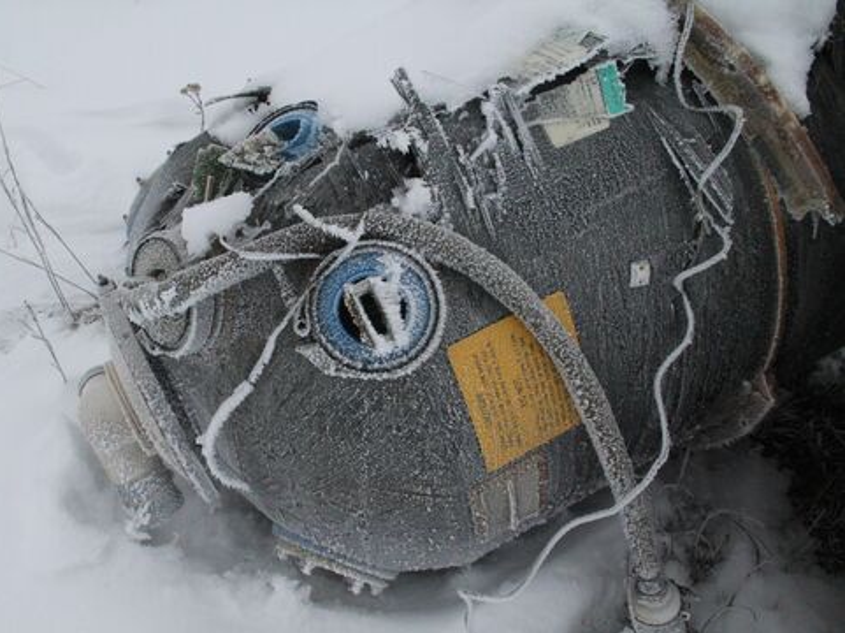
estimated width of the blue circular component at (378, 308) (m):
0.2
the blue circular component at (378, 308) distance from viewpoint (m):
1.9
